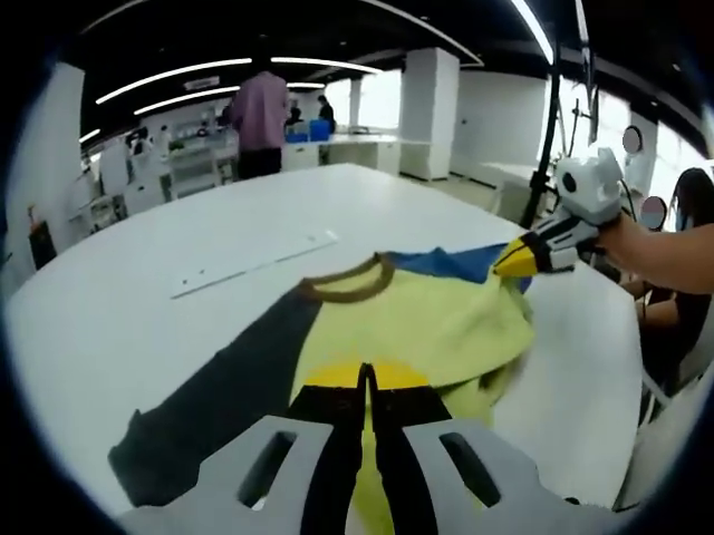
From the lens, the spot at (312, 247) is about 0.377 m away.
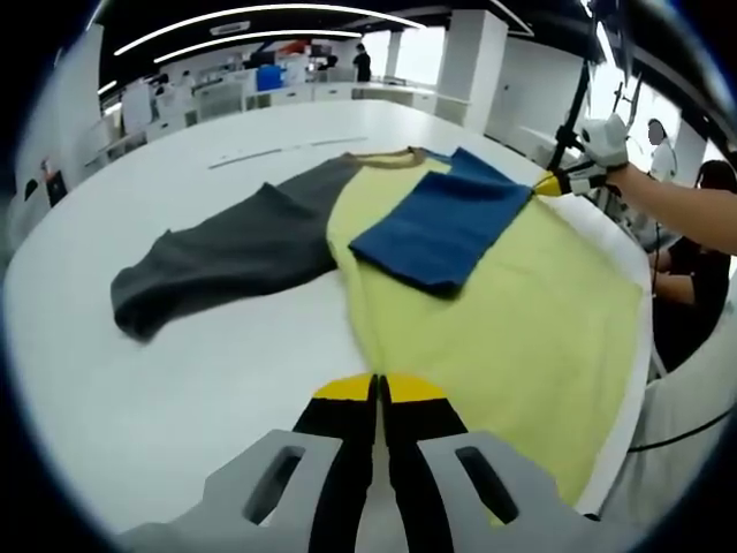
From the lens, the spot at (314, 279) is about 0.170 m away.
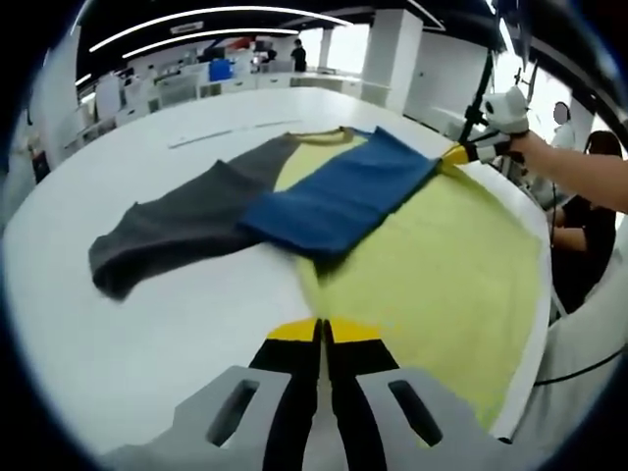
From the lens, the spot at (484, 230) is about 0.214 m away.
